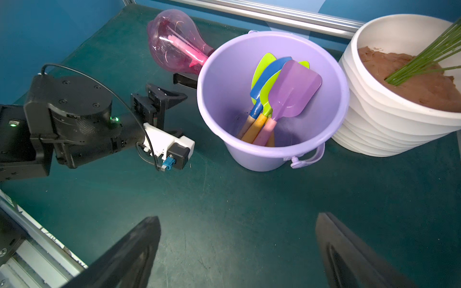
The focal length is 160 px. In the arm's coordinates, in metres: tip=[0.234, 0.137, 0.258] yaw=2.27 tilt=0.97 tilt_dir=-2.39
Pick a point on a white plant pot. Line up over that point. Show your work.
White plant pot: at (388, 125)
Spot straight below the gripper: (243, 233)
Gap right in the picture ~ 0.229 m
Gap up in the picture ~ 0.138 m
Picture right, in the arm's axes = (cos(yaw), sin(yaw)) = (cos(2.27), sin(2.27)) = (-0.644, 0.765)
Picture up, in the arm's axes = (-sin(yaw), cos(yaw)) = (-0.765, -0.644)
Move = gap right * picture right + gap up * picture up = 0.229 * (-0.644, 0.765) + 0.138 * (-0.765, -0.644) = (-0.253, 0.086) m
Goal = tip + move = (0.234, 0.137) + (-0.253, 0.086) = (-0.019, 0.223) m
Length of the move = sqrt((-0.253)**2 + 0.086**2) = 0.267 m
Lined up before moving (within 0.02 m)? 0.267 >= 0.02, so no
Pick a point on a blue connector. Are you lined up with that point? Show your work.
Blue connector: at (170, 161)
Spot straight below the gripper: (243, 233)
Gap right in the picture ~ -0.120 m
Gap up in the picture ~ 0.098 m
Picture right, in the arm's axes = (cos(yaw), sin(yaw)) = (cos(2.27), sin(2.27)) = (-0.644, 0.765)
Picture up, in the arm's axes = (-sin(yaw), cos(yaw)) = (-0.765, -0.644)
Move = gap right * picture right + gap up * picture up = -0.120 * (-0.644, 0.765) + 0.098 * (-0.765, -0.644) = (0.002, -0.155) m
Goal = tip + move = (0.234, 0.137) + (0.002, -0.155) = (0.236, -0.018) m
Length of the move = sqrt(0.002**2 + (-0.155)**2) = 0.155 m
Lined up (within 0.02 m)? 0.155 >= 0.02, so no
